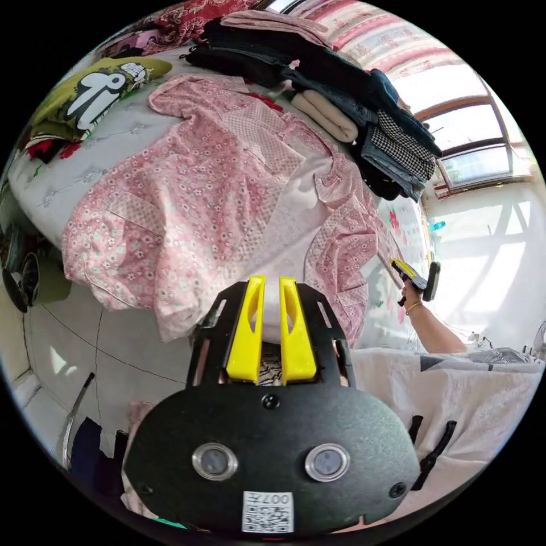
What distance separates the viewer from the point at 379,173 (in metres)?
0.478

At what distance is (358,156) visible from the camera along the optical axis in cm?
46.6

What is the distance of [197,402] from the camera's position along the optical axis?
43mm

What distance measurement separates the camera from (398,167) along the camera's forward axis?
15.69 inches

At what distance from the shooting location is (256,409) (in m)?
0.044

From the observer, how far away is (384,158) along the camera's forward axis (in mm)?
404

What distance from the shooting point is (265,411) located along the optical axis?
43 millimetres

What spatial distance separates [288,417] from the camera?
0.136 feet

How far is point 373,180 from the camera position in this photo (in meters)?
0.497
